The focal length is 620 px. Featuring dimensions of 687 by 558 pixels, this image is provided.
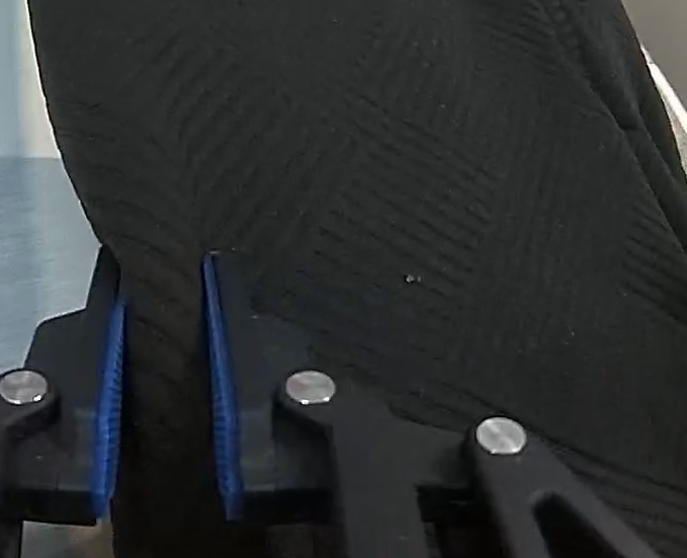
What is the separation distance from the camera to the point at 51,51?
141 mm

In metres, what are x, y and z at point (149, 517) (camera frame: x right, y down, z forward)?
(-0.035, 0.051, 0.118)

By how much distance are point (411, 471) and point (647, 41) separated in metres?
0.552

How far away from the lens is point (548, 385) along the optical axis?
20.8 cm

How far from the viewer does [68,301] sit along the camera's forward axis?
141 millimetres

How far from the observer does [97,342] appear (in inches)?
3.66

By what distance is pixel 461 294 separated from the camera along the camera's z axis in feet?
0.674

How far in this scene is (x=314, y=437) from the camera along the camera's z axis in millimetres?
82

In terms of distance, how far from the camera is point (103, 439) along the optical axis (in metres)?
0.077

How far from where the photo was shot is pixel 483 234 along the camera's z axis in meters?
0.218

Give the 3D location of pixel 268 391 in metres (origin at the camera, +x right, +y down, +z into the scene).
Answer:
(-0.010, 0.016, 0.088)

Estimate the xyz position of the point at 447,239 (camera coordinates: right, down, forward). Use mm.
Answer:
(35, -12, 210)

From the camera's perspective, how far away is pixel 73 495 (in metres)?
0.069

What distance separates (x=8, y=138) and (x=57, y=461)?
112 millimetres

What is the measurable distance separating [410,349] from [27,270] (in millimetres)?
110

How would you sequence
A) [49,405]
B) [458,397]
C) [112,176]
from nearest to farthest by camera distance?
1. [49,405]
2. [112,176]
3. [458,397]

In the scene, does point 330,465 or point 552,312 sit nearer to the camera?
point 330,465

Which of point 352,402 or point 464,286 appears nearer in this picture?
point 352,402

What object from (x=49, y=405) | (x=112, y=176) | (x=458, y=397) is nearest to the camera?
(x=49, y=405)

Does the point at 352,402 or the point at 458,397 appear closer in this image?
the point at 352,402

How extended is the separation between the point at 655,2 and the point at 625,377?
0.415m

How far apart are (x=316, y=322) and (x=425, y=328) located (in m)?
0.040
